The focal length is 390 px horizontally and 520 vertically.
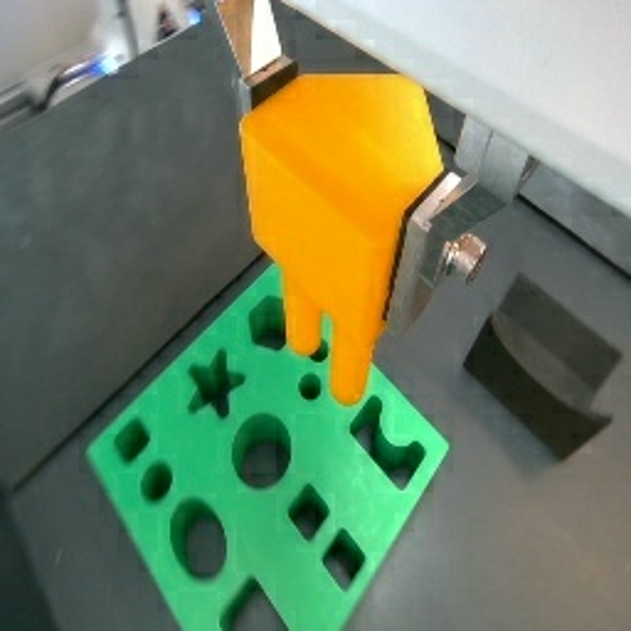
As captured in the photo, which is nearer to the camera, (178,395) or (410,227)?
(410,227)

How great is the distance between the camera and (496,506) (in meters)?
0.37

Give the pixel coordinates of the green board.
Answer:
(257,484)

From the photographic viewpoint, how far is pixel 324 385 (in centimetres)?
36.8

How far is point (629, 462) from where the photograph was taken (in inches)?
15.22

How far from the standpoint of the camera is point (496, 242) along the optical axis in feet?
1.68

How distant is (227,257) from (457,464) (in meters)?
0.31

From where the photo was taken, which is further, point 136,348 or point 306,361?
point 136,348

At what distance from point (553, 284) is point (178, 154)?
463mm

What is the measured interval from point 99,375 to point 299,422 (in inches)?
8.48

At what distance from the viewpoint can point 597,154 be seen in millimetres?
61

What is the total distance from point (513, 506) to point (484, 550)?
0.05 m

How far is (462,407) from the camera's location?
411 millimetres

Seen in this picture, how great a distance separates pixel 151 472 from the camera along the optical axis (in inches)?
13.37

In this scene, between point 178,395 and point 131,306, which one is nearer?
point 178,395

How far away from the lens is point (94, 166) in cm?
35.3

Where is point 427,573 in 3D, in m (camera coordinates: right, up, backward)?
(0.107, -0.172, -0.344)

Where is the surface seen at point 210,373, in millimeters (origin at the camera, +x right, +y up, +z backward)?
(-97, -41, -386)
